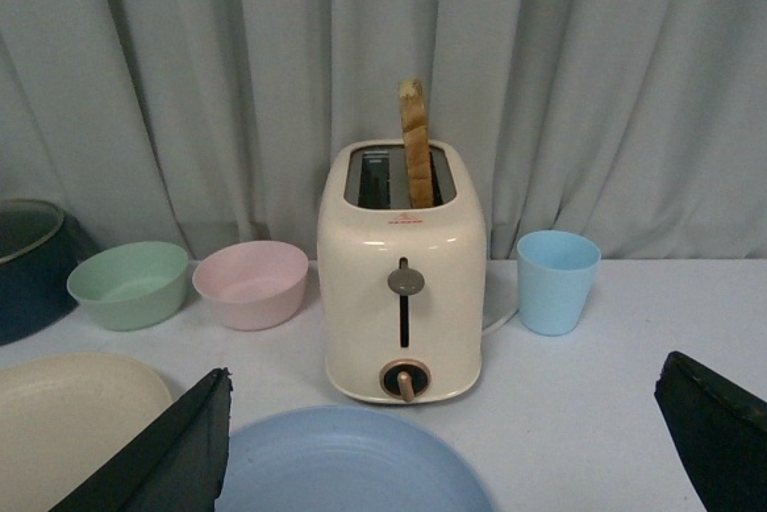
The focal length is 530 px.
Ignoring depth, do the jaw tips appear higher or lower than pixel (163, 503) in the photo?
higher
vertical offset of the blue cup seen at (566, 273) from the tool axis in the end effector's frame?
173 mm down
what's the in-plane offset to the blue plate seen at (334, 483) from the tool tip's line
41 mm to the left, 251 mm down
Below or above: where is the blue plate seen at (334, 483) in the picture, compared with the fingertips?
below
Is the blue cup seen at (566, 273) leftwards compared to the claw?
nope
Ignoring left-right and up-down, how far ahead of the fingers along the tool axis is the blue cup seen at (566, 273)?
310 mm
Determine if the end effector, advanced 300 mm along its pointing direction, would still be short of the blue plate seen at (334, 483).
nope
